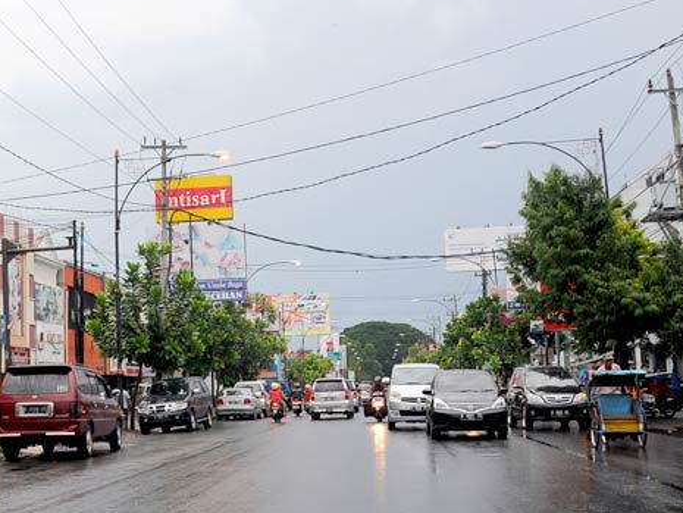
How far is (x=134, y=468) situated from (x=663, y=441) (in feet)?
37.2

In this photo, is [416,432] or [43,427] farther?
[416,432]

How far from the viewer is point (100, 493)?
487 inches

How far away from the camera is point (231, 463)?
54.0 ft

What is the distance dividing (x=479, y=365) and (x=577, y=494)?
58.3 metres

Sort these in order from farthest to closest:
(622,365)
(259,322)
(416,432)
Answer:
(259,322), (622,365), (416,432)

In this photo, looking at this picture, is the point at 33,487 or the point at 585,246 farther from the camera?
the point at 585,246

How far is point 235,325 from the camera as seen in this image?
198ft

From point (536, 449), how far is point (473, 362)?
5194cm

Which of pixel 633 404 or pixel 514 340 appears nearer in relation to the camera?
pixel 633 404

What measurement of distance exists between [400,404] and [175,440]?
6690 millimetres

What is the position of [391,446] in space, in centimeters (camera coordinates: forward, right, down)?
(2042, 104, 399)

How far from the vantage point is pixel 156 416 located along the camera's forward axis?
32056mm

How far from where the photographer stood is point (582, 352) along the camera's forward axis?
33.3m

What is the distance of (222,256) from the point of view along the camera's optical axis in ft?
257

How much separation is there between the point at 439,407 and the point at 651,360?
3134cm

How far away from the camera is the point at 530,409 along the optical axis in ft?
83.7

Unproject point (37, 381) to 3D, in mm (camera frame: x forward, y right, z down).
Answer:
(19411, -6184, 2541)

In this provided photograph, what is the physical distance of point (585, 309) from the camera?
2971 cm

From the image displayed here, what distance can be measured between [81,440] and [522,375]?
1289 cm

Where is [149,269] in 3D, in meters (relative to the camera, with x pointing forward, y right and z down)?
(39.31, -7.88, 0.54)

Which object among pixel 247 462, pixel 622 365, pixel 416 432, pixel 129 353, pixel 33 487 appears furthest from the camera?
pixel 129 353

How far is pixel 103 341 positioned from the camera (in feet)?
121
